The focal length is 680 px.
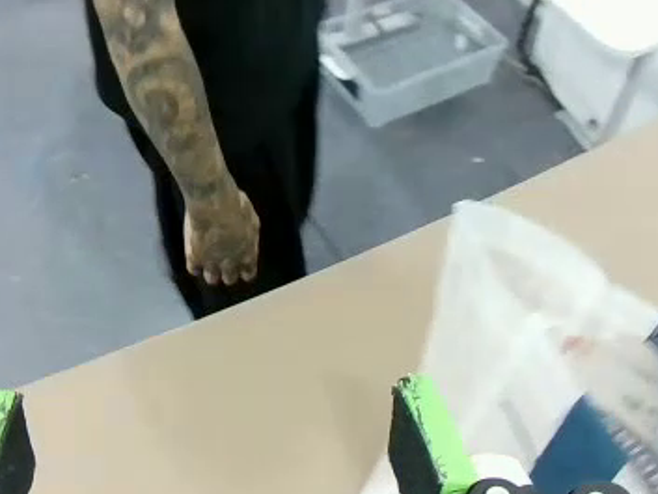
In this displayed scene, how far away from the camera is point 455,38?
228.8 cm

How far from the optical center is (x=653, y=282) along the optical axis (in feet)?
2.184

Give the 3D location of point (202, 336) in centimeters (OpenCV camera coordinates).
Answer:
(-11.5, 8.3, 61.0)

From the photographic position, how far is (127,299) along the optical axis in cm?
166.0

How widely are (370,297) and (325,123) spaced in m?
1.475

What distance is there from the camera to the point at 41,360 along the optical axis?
5.073ft

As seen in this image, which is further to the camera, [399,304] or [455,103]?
[455,103]

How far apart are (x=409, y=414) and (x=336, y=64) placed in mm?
2053

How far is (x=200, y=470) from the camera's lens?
54.0 cm

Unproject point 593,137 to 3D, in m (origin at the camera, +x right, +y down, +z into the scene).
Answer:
(0.841, -0.328, 2.012)

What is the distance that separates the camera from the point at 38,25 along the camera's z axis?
232.1 cm

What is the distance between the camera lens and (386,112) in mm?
2039

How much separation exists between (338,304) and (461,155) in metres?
1.460

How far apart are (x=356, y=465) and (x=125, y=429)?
0.200 m

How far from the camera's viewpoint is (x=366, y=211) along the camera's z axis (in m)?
1.866

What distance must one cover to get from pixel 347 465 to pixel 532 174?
160.5 centimetres

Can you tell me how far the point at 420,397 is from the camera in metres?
0.130

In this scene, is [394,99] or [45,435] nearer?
[45,435]

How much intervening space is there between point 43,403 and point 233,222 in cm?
25.1

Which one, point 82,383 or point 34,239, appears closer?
point 82,383

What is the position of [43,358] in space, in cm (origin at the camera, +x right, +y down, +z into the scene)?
(-69.3, 28.6, 155.1)
